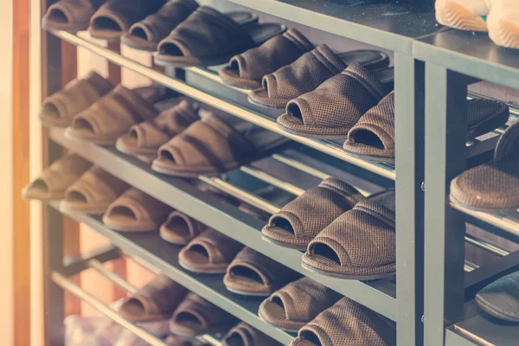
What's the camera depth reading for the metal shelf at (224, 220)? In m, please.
2.22 m
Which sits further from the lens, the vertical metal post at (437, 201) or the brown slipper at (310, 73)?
the brown slipper
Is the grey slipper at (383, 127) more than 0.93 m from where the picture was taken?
yes
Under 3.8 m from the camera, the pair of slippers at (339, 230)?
yes
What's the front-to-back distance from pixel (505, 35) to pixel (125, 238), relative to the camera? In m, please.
0.79 m
